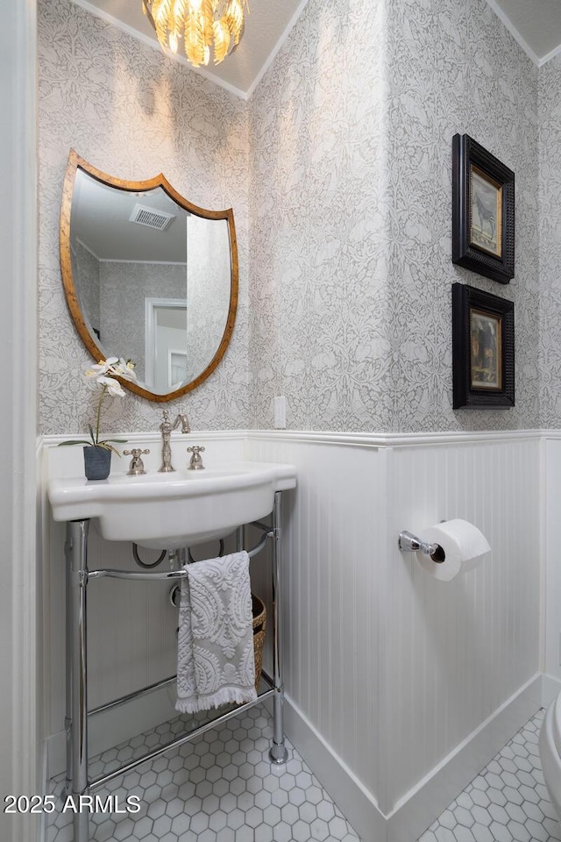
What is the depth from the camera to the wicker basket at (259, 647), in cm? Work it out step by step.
Opposite edges: (254, 594), (257, 690)
Actual size parallel to the image plane ≈ 30.3 cm
Size in pixels = √((257 - 254)² + (690 - 594)²) = 96 px
Focal length ≈ 380 px
Depth = focal length × actual size / size in pixels = 380 × 30.3 / 96 = 119.9 cm
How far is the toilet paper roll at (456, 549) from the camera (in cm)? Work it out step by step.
Opposite edges: (421, 566), (478, 529)
Actual size parallel to the image plane ≈ 16.3 cm
Size in pixels = √((478 - 421)² + (566 - 529)²) = 68 px
Depth = focal length × actual size / size in pixels = 380 × 16.3 / 68 = 91.1 cm
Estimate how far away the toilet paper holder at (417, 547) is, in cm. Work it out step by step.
Opposite edges: (397, 539), (445, 554)
Actual size parallel to the image plane ≈ 12.0 cm
Size in pixels = √((445 - 397)² + (554 - 539)²) = 50 px
Depth = focal length × actual size / size in pixels = 380 × 12.0 / 50 = 91.2 cm
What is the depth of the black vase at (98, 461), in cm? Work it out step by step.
Opposite edges: (97, 445), (97, 481)
Actual size parallel to the image plane ≈ 9.9 cm
Size in pixels = 481 - 445 = 36 px
Depth = focal length × actual size / size in pixels = 380 × 9.9 / 36 = 104.5 cm
